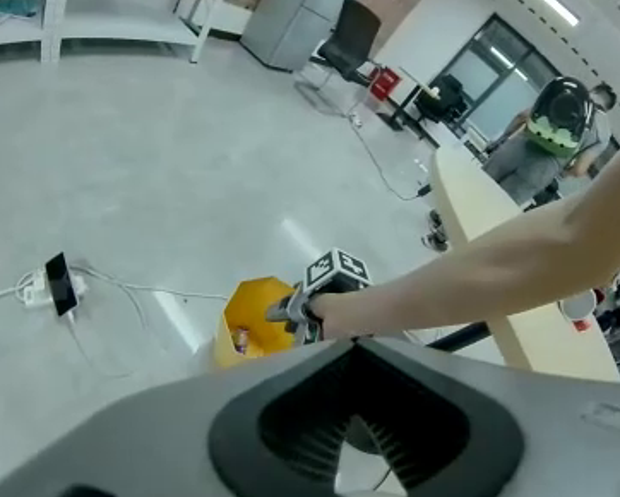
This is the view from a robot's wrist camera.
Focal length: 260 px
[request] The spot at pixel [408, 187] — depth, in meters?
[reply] 2.297 meters.
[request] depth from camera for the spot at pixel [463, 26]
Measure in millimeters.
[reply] 3125 millimeters.
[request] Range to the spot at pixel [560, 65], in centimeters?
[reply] 249.4 centimeters.
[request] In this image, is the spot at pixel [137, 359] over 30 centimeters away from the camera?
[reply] Yep.
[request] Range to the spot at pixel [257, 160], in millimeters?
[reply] 1359 millimeters.
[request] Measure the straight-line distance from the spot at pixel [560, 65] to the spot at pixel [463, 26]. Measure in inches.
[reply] 76.2 inches.
